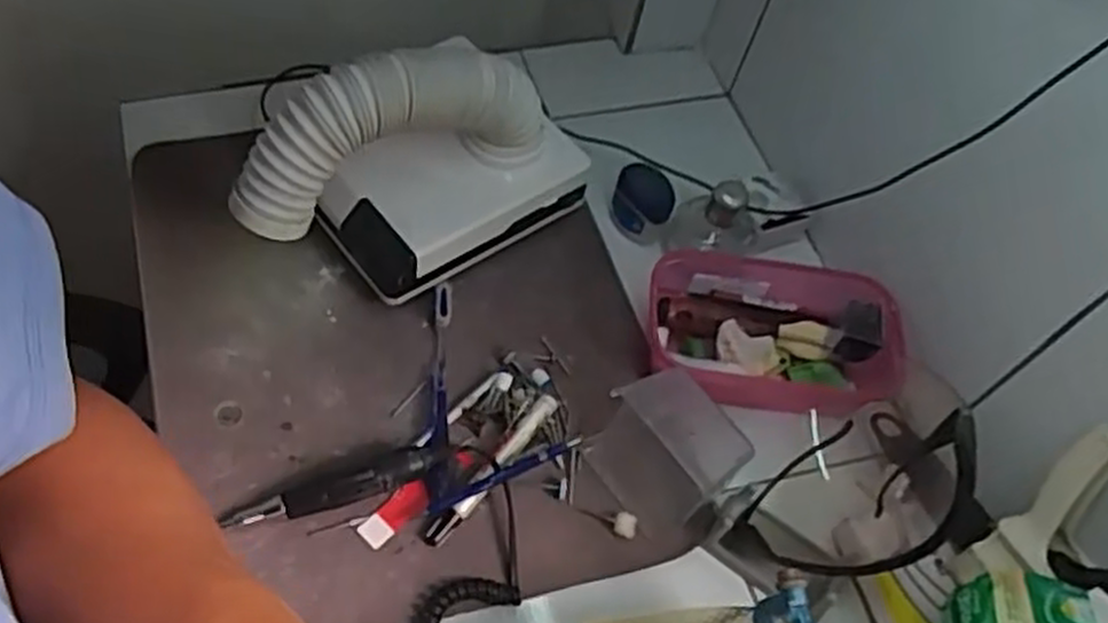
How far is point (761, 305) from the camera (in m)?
0.68
